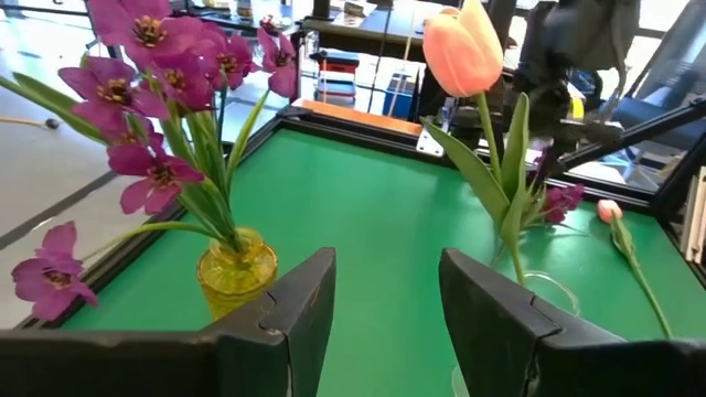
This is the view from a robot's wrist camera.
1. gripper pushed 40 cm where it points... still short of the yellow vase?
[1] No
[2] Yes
1
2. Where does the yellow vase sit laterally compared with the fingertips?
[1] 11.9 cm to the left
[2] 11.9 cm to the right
1
